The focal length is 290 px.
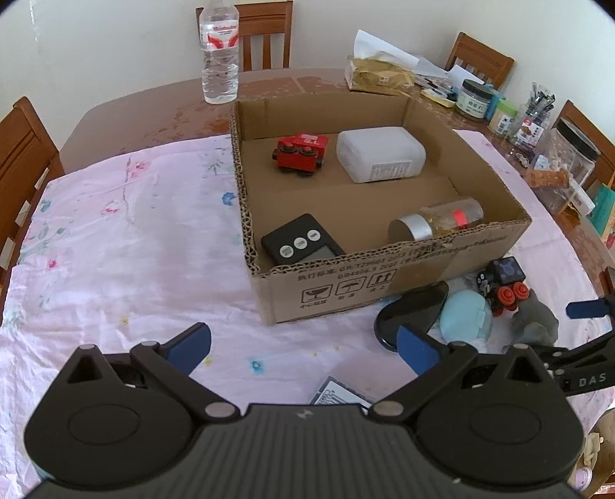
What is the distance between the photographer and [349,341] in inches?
8.39

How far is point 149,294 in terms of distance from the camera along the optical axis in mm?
217

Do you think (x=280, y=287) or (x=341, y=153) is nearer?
(x=280, y=287)

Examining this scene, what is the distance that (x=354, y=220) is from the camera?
0.861ft

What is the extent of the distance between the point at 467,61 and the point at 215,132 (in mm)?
1415

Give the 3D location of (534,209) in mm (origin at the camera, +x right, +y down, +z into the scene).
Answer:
(359, -75, 333)

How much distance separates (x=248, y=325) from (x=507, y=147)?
0.585 metres

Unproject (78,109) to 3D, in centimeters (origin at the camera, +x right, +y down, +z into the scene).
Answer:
(-102.9, -67.7, 86.4)

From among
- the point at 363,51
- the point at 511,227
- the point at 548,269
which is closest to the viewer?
the point at 511,227

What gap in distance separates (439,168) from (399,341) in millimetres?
281

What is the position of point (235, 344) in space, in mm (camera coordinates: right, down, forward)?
(-52, 65, 206)

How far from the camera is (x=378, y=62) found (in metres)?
0.461

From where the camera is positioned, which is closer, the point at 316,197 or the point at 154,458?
the point at 154,458

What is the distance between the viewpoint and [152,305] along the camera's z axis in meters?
0.212

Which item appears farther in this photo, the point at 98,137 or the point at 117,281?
the point at 98,137

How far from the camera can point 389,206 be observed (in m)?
0.276

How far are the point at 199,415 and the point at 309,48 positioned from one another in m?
1.389

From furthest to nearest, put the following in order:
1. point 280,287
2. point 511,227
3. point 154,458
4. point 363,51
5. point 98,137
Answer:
point 363,51 > point 98,137 > point 511,227 > point 280,287 > point 154,458

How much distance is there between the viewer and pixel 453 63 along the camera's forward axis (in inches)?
43.52

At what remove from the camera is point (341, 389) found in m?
0.183

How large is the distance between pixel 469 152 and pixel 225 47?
38.5 cm

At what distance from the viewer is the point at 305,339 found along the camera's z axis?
21.2cm

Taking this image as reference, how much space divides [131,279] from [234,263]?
9.8 centimetres
